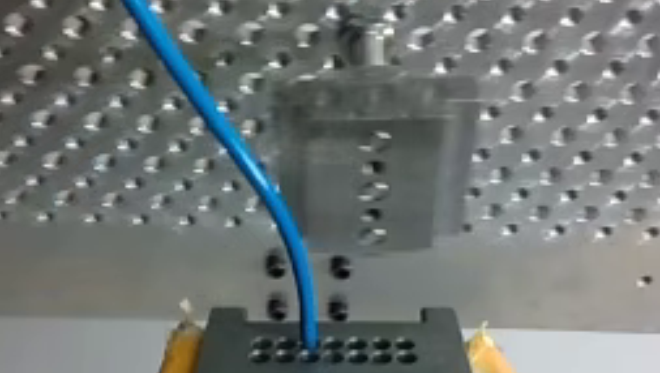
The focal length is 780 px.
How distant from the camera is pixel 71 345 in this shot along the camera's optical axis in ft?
1.312

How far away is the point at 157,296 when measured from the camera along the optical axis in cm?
37.3

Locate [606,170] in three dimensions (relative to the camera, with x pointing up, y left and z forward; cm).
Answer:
(0.6, -11.3, 32.5)

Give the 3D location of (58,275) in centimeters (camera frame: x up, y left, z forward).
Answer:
(-4.1, 12.7, 36.5)

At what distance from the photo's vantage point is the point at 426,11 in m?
0.276

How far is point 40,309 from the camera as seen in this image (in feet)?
1.248

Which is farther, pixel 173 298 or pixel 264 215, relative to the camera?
pixel 173 298

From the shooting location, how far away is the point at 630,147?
12.31 inches

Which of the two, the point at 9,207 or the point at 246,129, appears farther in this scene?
the point at 9,207

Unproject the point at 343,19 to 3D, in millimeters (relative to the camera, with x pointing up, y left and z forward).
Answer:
(58, -4, 278)

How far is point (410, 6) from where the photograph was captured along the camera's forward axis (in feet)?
0.900

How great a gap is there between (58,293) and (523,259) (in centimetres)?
21.9

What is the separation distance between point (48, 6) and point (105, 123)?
0.167 feet

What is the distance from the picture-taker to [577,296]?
37.1 cm

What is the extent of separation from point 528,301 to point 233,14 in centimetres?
19.7

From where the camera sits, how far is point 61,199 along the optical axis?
336 mm

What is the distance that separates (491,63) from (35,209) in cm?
19.9

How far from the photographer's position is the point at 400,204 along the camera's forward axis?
0.333m

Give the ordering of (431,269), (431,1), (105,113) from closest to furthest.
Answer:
(431,1) → (105,113) → (431,269)

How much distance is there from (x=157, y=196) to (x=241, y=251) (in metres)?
0.045

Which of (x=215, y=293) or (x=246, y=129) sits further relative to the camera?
(x=215, y=293)

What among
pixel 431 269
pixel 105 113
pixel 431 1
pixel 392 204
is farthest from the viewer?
pixel 431 269

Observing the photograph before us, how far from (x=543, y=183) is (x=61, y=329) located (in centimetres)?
24.5
